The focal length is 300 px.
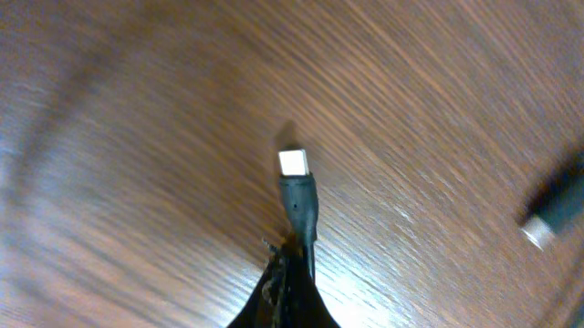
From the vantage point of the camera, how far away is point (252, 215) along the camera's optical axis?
94 mm

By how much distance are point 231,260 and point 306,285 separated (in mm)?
34

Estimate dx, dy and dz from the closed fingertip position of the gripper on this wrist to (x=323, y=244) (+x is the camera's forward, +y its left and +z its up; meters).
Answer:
(0.005, -0.011, 0.006)

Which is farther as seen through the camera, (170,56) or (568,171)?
(568,171)

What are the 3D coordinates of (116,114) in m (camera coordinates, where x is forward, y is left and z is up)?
(0.079, 0.048, 0.014)

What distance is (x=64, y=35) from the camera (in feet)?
0.238

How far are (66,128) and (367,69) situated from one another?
0.279 feet

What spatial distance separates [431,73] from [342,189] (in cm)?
4.5

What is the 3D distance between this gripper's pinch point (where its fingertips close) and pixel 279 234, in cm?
1.1

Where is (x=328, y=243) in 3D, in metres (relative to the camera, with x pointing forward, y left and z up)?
(0.101, -0.012, -0.027)

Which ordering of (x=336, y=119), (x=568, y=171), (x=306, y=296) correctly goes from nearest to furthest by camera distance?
1. (x=306, y=296)
2. (x=336, y=119)
3. (x=568, y=171)

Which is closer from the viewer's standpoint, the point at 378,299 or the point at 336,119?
the point at 336,119

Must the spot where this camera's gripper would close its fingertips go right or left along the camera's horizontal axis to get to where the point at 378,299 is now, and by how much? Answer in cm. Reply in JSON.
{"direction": "right", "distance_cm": 3.3}

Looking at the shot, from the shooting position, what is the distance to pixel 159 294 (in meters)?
0.096

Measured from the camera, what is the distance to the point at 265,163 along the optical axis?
0.295ft

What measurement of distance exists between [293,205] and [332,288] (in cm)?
3.8

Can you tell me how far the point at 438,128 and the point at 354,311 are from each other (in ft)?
0.239

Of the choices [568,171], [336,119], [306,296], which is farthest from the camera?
[568,171]

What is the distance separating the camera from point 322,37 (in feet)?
0.272

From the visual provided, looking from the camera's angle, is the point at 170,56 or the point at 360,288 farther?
the point at 360,288

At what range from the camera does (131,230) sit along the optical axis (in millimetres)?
89

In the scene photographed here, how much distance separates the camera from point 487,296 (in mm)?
121

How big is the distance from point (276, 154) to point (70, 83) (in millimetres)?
57

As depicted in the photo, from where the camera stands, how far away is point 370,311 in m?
0.112

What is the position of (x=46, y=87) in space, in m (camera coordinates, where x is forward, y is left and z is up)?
(0.075, 0.063, 0.020)

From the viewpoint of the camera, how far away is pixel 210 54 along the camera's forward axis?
0.260ft

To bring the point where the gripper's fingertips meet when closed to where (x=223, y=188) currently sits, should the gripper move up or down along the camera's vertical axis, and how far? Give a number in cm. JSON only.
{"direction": "up", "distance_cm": 2.7}
